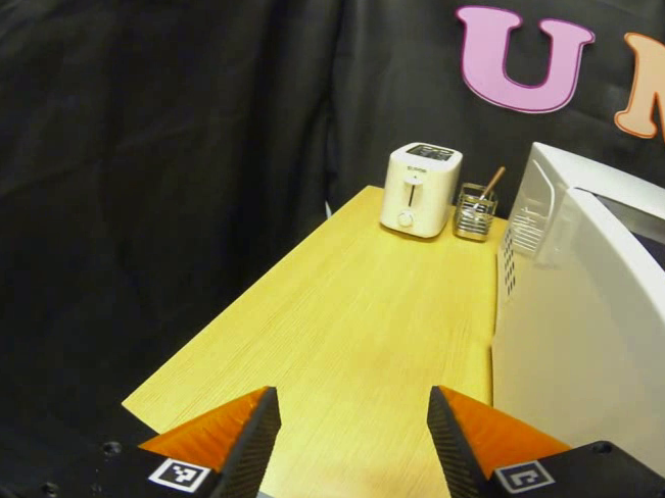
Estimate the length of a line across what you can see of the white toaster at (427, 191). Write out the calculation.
Real size ≈ 13.5 cm
Opposite edges: (384, 181), (453, 198)
Size in pixels = √((453 − 384)² + (198 − 181)²) = 71 px
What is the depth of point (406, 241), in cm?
61.2
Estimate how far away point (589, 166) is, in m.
0.360
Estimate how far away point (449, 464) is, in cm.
8.9
